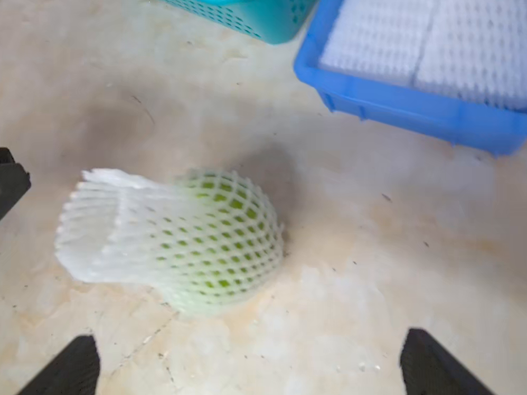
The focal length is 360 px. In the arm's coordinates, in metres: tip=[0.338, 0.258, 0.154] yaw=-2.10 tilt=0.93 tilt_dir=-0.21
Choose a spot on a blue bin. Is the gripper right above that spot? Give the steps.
Blue bin: pixel (480, 126)
Going straight down, the gripper lands at: (336, 339)
Offset right in the image ≈ 0.086 m
Offset up in the image ≈ 0.090 m
Image right, in the arm's axes = (cos(yaw), sin(yaw)) = (cos(-2.10), sin(-2.10)) = (-0.505, -0.863)
Image up, in the arm's axes = (-sin(yaw), cos(yaw)) = (0.863, -0.505)
Move = offset right × image right + offset up × image up = 0.086 × (-0.505, -0.863) + 0.090 × (0.863, -0.505) = (0.034, -0.120) m
Goal = tip + move = (0.338, 0.258) + (0.034, -0.120) = (0.372, 0.138) m
Length of the move = √(0.034² + (-0.120)²) = 0.125 m
Lined up (within 0.02 m)? 0.125 ≥ 0.02, so no
